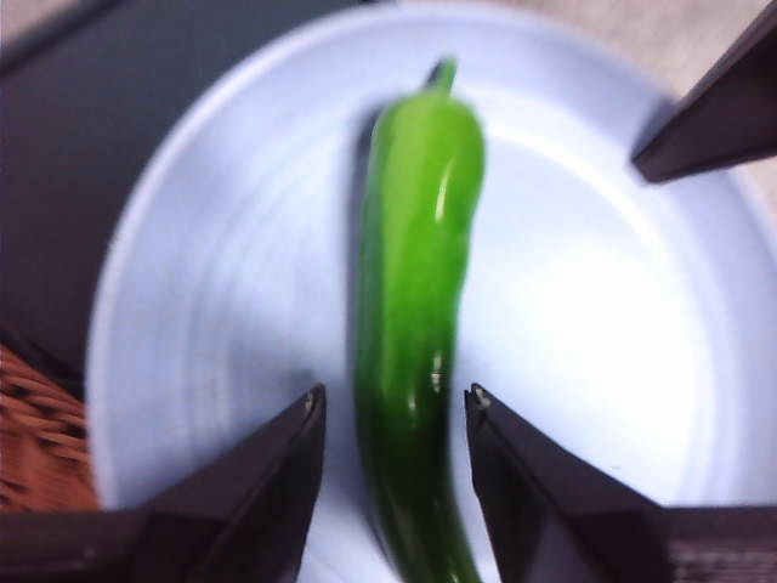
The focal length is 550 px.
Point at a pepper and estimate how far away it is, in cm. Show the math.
Pixel: (420, 305)
Opposite edges: (355, 319), (457, 320)
Apparent span = √((457 − 355)² + (320 − 319)²) = 102 px
Physical span ≈ 2.8 cm
Distance from the camera = focal length × physical span ÷ apparent span = 550 × 2.8 ÷ 102 = 15.1 cm
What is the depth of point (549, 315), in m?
0.192
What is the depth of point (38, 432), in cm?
17.4
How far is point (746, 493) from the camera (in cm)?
18.0
